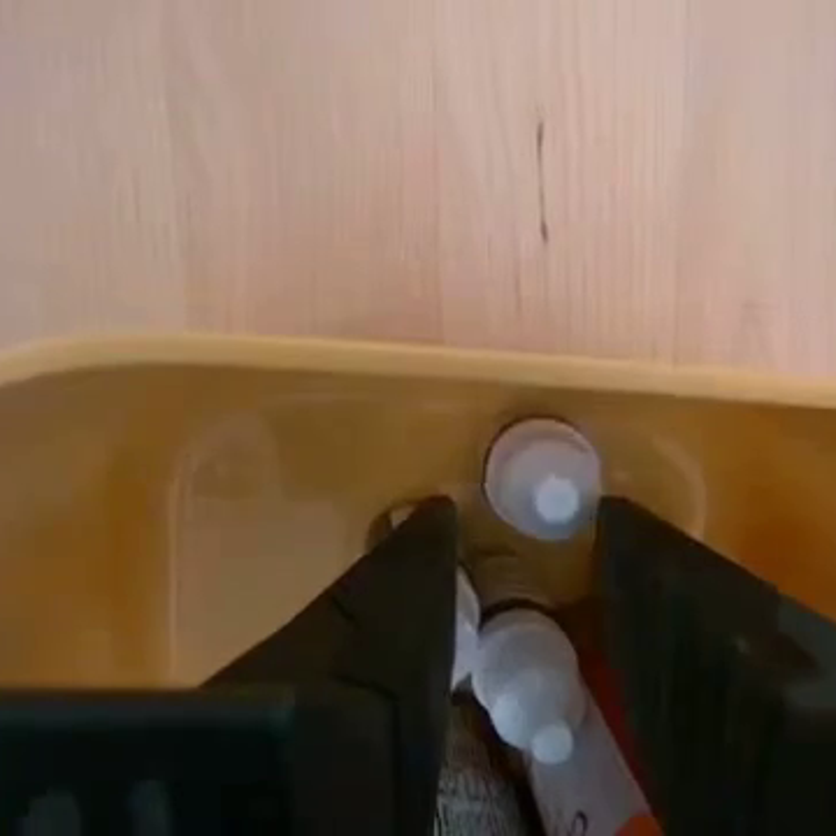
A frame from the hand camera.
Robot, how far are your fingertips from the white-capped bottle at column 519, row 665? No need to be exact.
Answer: 0.02 meters
